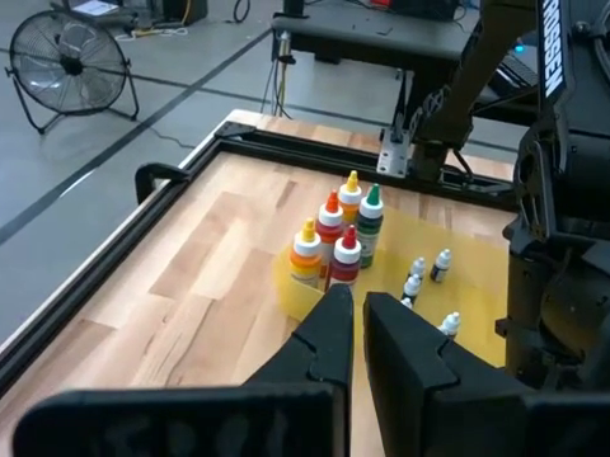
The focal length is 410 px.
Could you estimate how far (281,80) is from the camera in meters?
1.17

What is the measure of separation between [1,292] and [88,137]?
1.17 m

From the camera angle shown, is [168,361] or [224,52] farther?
[224,52]

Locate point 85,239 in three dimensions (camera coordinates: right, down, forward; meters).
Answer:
(-0.931, 0.047, 1.790)

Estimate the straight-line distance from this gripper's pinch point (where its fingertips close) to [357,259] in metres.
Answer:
0.33

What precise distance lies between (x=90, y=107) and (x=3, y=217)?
0.96 m

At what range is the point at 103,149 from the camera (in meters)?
2.35

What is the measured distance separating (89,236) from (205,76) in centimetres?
192.2

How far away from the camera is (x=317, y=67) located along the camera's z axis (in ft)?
11.84

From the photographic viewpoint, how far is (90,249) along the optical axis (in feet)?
5.72

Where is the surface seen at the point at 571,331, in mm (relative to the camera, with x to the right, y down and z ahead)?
(137, 53, 202)

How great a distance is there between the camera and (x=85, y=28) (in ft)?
7.72

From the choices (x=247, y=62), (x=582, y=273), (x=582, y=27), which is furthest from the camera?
(x=247, y=62)

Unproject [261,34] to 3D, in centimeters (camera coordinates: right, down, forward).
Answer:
(-44.9, -200.1, 428.3)

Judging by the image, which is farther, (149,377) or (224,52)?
(224,52)

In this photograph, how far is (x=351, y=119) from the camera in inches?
113.14

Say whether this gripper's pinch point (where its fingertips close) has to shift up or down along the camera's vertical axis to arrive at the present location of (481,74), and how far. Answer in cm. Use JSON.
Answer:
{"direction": "up", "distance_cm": 20.9}

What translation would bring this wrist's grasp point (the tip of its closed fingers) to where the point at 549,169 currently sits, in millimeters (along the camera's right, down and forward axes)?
(129, -55, 127)

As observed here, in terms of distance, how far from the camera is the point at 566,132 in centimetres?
23.6

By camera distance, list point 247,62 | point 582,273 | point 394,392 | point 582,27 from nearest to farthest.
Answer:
1. point 394,392
2. point 582,273
3. point 582,27
4. point 247,62

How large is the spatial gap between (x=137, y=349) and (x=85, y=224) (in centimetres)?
165.0

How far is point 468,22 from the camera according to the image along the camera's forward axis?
1098 mm

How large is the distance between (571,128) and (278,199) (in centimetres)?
45.5

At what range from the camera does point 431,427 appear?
0.194 ft

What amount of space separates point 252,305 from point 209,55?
3.63 m

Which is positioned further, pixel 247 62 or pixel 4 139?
pixel 247 62

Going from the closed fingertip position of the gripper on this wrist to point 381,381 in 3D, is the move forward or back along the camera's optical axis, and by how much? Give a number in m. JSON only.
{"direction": "back", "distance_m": 0.025}
